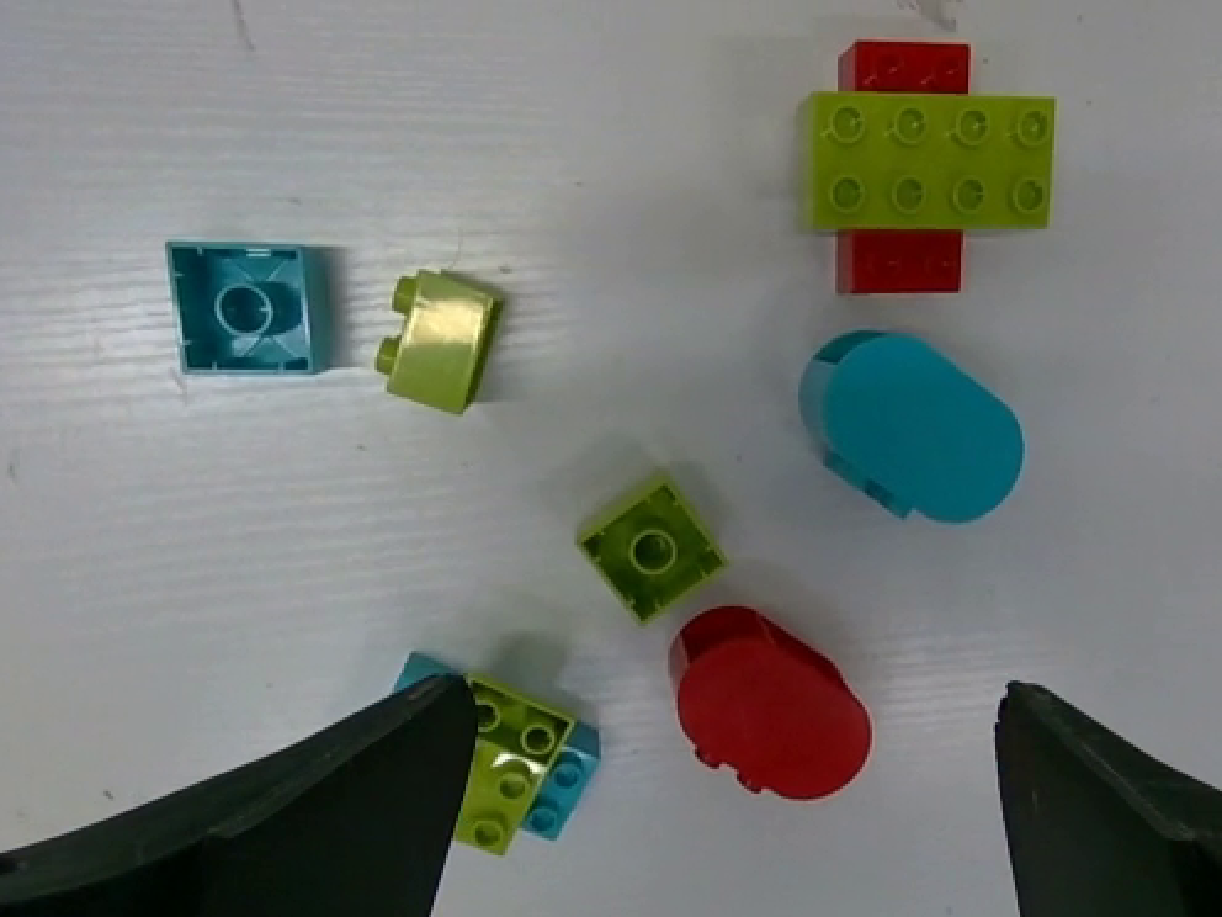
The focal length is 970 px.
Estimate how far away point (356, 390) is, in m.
0.268
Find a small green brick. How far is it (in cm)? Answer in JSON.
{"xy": [651, 546], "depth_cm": 27.7}
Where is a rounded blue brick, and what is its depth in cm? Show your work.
Location: (920, 432)
Edge pixels: (861, 492), (955, 366)
Size in the image = sqrt((955 - 861)**2 + (492 - 366)**2) = 157 px
Actual size ~ 4.3 cm
Depth = focal length * actual size / size in the image = 970 * 4.3 / 157 = 26.6 cm
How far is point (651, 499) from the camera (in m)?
0.273
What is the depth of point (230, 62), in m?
0.241
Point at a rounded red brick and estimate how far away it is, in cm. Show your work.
Location: (772, 708)
Edge pixels: (738, 777), (814, 653)
Size in the image = sqrt((814 - 738)**2 + (777 - 653)**2) = 145 px
Actual size ~ 4.3 cm
Depth = focal length * actual size / size in the image = 970 * 4.3 / 145 = 28.8 cm
